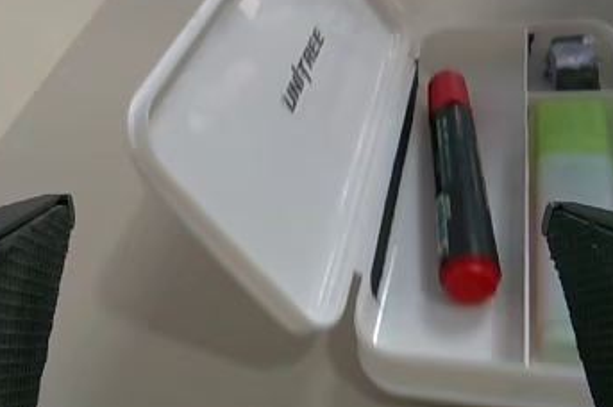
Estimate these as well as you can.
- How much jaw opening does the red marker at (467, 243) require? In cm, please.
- Approximately 1.6 centimeters
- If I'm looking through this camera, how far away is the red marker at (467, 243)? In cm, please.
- Approximately 21.0 centimeters
